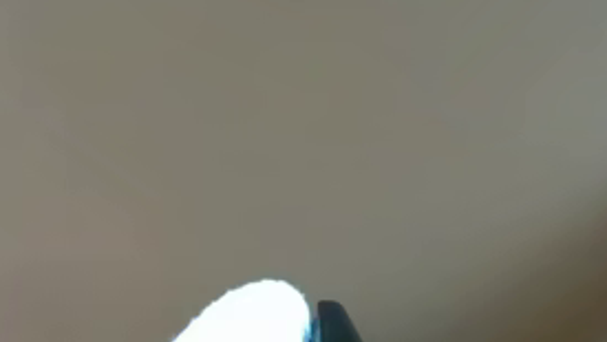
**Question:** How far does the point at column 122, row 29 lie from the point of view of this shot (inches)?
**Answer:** 15.9 in

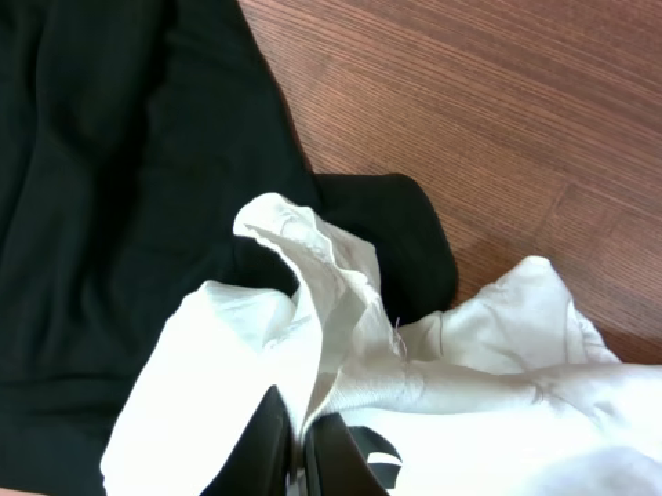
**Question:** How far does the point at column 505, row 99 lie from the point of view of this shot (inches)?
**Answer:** 10.8 in

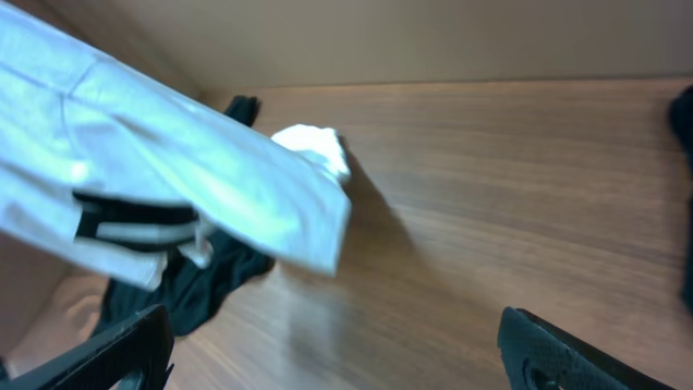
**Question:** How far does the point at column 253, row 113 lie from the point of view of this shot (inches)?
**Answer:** 31.7 in

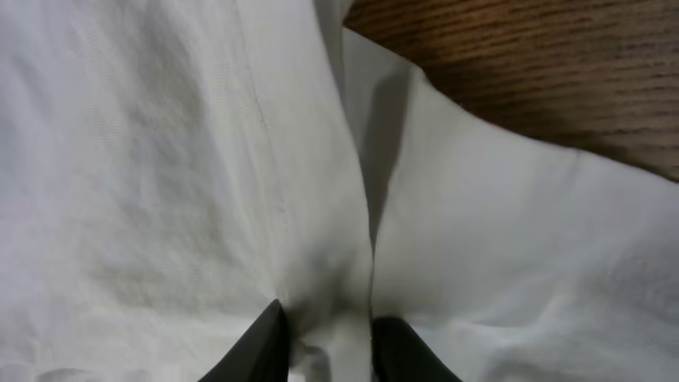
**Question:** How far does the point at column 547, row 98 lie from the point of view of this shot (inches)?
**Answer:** 3.0 in

